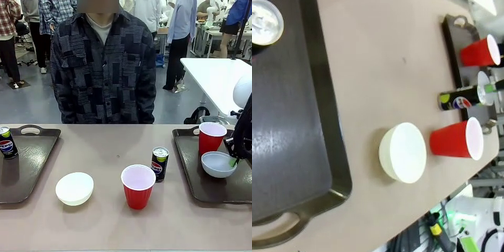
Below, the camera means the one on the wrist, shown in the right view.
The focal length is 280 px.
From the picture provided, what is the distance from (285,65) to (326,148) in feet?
0.491

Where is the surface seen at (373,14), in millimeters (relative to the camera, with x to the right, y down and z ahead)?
(-8, -256, 606)

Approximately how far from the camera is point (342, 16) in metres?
0.540

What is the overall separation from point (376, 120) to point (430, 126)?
205 mm

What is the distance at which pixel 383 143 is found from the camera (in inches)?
20.59

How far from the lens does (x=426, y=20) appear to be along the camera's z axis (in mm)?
794

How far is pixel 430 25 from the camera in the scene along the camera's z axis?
814mm

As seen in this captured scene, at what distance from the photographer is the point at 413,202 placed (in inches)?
24.54

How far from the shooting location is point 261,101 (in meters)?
0.375

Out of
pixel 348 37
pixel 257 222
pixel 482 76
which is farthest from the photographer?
pixel 482 76

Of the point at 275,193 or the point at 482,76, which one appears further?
the point at 482,76

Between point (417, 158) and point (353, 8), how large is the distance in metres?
0.346

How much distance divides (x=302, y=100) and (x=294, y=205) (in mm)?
165

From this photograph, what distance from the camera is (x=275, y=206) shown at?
370 mm

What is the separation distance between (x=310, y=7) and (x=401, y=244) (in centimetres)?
69.9

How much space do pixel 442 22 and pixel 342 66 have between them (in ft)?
1.650

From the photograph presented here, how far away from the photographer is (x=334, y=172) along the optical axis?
0.449 m

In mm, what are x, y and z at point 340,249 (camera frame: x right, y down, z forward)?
(-63, 216, 451)

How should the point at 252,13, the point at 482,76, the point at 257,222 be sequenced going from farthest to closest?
the point at 482,76
the point at 257,222
the point at 252,13

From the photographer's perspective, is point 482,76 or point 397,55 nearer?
point 397,55

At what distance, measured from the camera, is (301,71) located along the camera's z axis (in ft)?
1.440

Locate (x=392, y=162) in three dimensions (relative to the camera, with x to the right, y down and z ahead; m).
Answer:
(0.027, 0.066, 0.509)

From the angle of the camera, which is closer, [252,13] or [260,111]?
[252,13]
